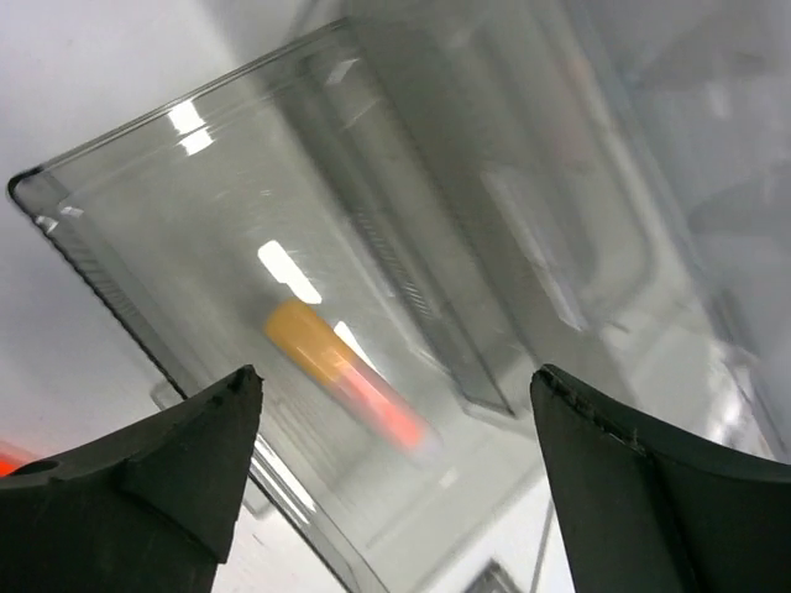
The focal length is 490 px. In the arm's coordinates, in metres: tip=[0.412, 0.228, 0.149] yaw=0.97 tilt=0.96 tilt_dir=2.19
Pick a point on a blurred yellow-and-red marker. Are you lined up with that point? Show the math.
Blurred yellow-and-red marker: pixel (347, 377)
Where the gripper would land if lowered straight down: (307, 355)
Offset right in the picture ≈ 0.022 m
Offset up in the picture ≈ -0.012 m
Picture right, in the arm's axes = (cos(yaw), sin(yaw)) = (cos(0.97), sin(0.97)) = (0.565, 0.825)
Picture up, in the arm's axes = (-sin(yaw), cos(yaw)) = (-0.825, 0.565)
Move = offset right * picture right + offset up * picture up = 0.022 * (0.565, 0.825) + (-0.012) * (-0.825, 0.565) = (0.022, 0.011) m
New position = tip + move = (0.412, 0.228) + (0.022, 0.011) = (0.434, 0.239) m
Distance to move = sqrt(0.022^2 + 0.011^2) = 0.025 m
Lined up (within 0.02 m)? 0.025 >= 0.02, so no
